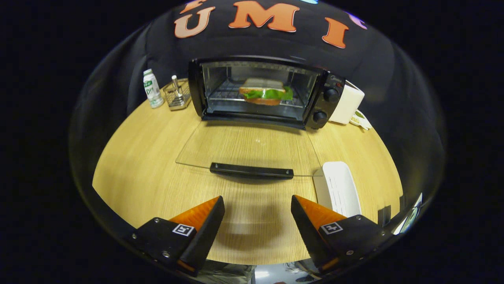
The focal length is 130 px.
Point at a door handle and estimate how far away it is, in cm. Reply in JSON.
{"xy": [252, 171], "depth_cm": 19.4}
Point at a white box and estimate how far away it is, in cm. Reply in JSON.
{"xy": [348, 103], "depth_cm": 30.3}
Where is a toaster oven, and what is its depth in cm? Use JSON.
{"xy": [264, 92], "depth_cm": 25.8}
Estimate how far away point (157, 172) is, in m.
0.208
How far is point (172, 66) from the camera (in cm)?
54.4
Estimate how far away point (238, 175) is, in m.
0.195
